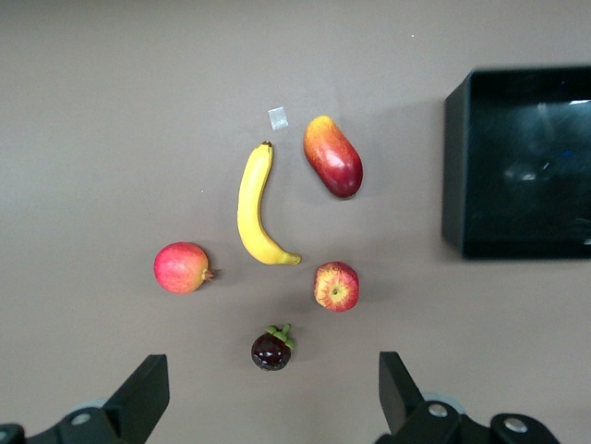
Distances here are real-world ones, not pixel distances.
### For the log: distance between the point at (211, 117) and the point at (496, 126)?
42.8 cm

### In this picture, how far from the camera is the point at (54, 16)?
52.7 cm

### Guess how far the point at (96, 183) is from the lens.
56.1 cm

### What's the camera's distance to the point at (496, 126)?
52.9 cm

### I want to know how far the point at (424, 99) is from the camera.
52.8 cm

### The point at (96, 183) is how far from the point at (523, 62)?
66.9 cm

